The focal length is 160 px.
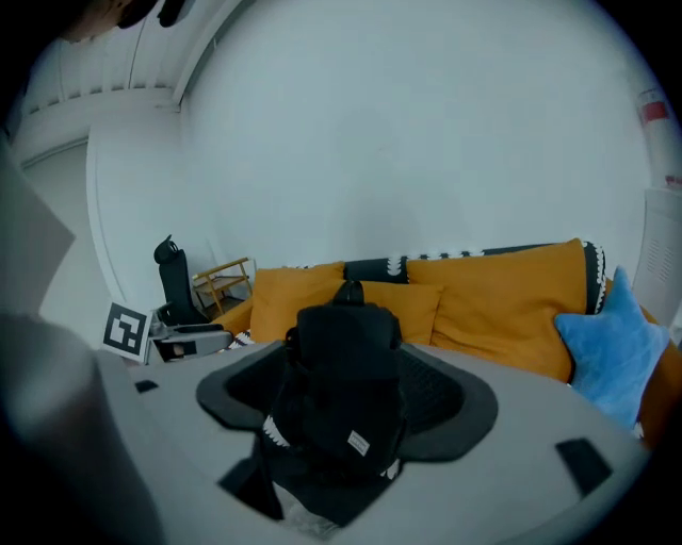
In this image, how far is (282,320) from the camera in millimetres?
455

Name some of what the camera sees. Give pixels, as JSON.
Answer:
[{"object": "backpack", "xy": [341, 394]}]

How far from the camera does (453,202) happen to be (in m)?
0.393

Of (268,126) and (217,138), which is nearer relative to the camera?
(268,126)

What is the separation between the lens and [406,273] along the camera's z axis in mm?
490

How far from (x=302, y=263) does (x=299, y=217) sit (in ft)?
0.750

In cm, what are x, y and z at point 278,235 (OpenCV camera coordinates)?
(-32.8, -17.0, 79.4)

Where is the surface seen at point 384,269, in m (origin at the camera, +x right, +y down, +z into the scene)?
(0.143, 0.005, 0.536)

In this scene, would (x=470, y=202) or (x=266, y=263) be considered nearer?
(x=470, y=202)

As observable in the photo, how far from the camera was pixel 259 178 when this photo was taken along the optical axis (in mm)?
703

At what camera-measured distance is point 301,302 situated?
0.447 metres

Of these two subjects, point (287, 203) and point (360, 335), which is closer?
point (360, 335)

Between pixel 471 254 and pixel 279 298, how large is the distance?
1.960 feet

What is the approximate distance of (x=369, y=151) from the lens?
1.451 ft

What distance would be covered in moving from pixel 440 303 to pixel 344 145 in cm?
56.5

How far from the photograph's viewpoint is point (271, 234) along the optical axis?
32.38 inches

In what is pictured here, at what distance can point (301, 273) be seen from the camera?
548 mm

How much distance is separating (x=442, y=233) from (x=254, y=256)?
41.51 inches
